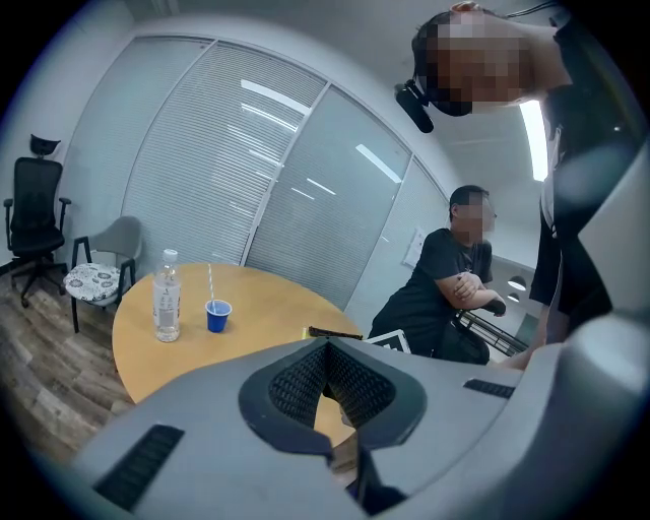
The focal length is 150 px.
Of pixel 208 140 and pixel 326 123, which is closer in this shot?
pixel 208 140

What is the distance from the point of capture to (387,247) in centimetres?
158.3

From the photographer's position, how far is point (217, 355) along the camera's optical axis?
30.9cm

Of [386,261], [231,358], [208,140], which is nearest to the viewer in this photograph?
[231,358]

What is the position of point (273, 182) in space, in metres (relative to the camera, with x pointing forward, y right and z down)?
(1.004, -0.371, -0.562)

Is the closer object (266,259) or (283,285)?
(283,285)

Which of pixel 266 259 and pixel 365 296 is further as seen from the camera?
pixel 365 296

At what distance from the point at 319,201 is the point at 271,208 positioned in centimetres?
37.6

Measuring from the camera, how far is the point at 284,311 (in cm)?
67.6

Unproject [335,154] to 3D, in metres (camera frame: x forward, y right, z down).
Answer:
(1.102, 0.084, -0.858)

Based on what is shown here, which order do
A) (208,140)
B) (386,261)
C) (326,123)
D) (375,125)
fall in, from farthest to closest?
(386,261)
(375,125)
(326,123)
(208,140)

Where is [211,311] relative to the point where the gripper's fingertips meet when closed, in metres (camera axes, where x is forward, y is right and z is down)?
(0.270, -0.342, 0.097)

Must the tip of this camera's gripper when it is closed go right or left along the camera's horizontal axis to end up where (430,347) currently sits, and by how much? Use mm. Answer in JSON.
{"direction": "right", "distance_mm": 507}

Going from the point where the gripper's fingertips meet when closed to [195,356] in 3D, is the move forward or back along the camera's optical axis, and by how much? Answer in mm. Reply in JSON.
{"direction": "forward", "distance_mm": 159}

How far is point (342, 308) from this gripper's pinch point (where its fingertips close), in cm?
156.1

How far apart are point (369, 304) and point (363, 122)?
1880mm

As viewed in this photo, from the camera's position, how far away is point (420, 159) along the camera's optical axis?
139.5cm

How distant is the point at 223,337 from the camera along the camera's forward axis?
375mm

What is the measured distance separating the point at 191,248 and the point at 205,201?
357 millimetres

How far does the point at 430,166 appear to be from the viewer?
151.8cm

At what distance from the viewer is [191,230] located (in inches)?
34.79

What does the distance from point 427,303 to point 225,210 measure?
1.335m

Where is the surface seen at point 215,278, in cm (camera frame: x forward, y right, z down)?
(65.7, -53.6, 9.1)

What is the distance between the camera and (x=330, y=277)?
142.2 cm

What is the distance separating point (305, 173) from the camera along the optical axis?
1.069 metres

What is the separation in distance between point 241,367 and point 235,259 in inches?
46.84

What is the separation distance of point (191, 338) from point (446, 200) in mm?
2775
